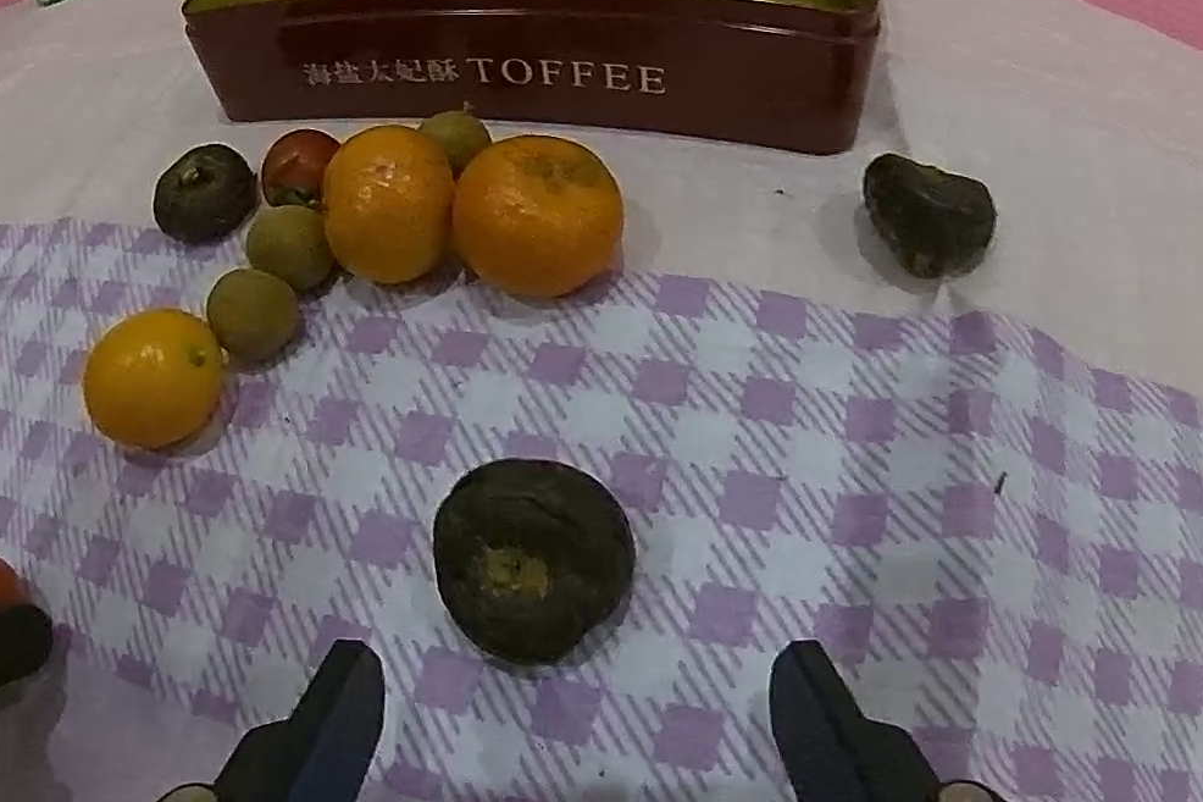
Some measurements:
Query: Suppose this photo were printed on window glass so it reads correctly from indoors. Seen from indoors, is the smaller orange fruit seen at <150, 382> to the left or right of the dark brown wrinkled fruit seen at <530, 542>?
Result: left
Query: Excluding the object nearer the left edge of the view, which one remains, the smaller orange fruit seen at <150, 382> or the dark brown wrinkled fruit seen at <530, 542>?
Result: the dark brown wrinkled fruit
